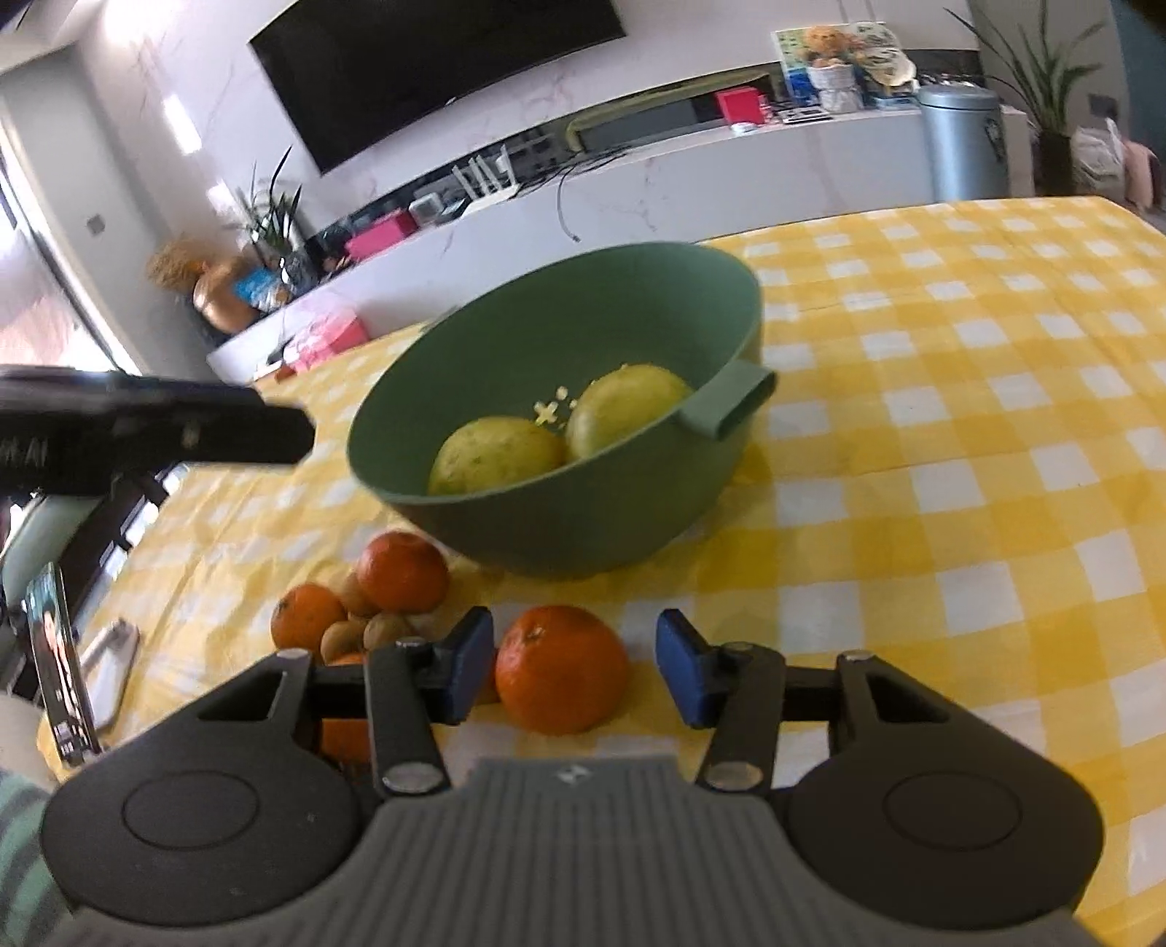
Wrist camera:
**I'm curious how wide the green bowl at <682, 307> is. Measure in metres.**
approximately 0.139 m

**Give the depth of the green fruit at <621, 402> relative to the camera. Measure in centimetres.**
approximately 21.3 cm

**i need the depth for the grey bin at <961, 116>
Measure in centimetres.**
approximately 84.2 cm

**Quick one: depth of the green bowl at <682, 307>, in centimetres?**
approximately 27.1 cm

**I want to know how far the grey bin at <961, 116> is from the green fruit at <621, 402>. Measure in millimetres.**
approximately 1438 mm

